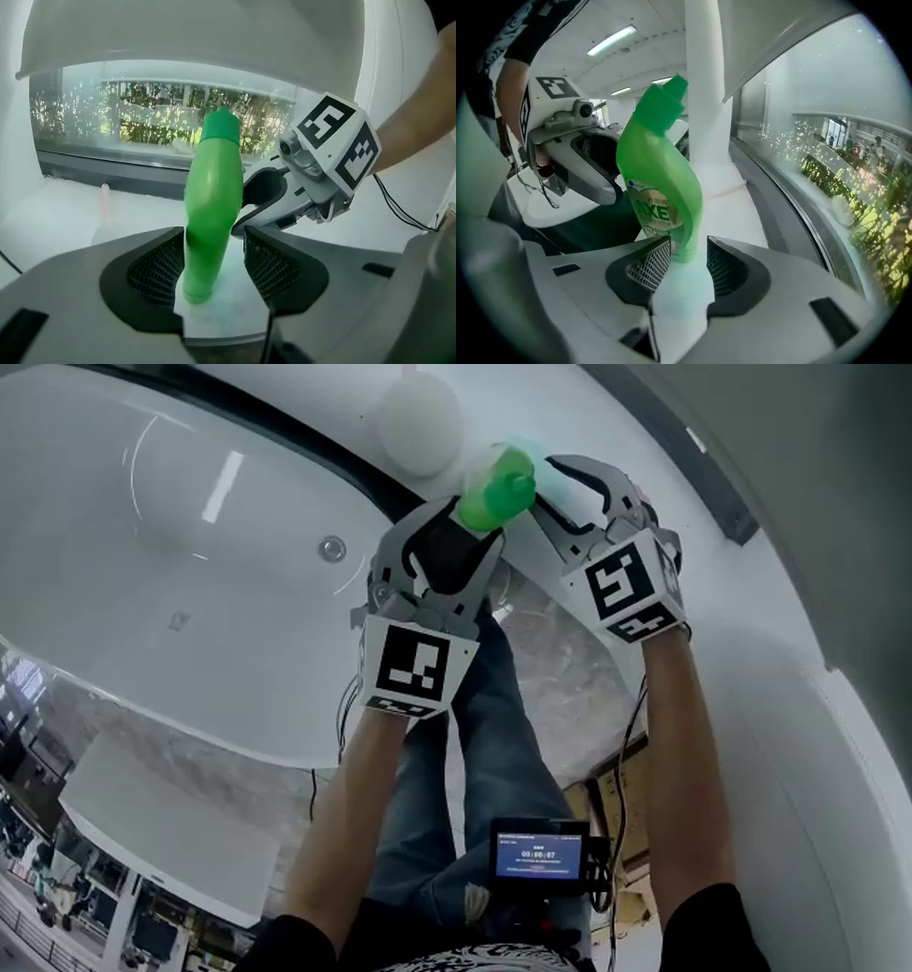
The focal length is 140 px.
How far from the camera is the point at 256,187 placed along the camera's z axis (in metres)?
0.198

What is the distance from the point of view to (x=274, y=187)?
0.617 feet

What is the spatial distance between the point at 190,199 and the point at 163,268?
45mm

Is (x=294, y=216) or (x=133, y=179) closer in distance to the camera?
(x=294, y=216)

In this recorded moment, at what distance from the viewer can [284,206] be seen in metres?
0.144

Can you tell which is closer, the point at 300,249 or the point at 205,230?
the point at 300,249

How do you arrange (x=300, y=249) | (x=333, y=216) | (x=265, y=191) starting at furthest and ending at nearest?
(x=265, y=191)
(x=333, y=216)
(x=300, y=249)

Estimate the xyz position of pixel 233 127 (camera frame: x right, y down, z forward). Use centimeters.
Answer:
(0.4, -3.9, 9.7)

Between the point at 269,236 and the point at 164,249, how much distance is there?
0.061 metres

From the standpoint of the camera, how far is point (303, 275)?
0.053 meters

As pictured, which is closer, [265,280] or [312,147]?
[265,280]

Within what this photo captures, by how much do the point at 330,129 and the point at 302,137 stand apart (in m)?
0.027

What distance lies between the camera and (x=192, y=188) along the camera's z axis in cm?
9.2

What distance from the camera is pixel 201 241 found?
0.320 feet

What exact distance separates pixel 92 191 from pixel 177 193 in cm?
24.4

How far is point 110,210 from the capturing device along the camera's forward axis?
0.273 meters

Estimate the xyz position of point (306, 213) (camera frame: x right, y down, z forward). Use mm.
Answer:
(85, 35, 145)

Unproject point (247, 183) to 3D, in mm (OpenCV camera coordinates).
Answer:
(27, 3, 194)

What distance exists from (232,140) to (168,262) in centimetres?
9.0

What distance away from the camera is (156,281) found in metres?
0.069

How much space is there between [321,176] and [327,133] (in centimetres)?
4.3

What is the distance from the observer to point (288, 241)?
0.074 meters

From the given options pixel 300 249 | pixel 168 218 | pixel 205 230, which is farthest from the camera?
pixel 168 218
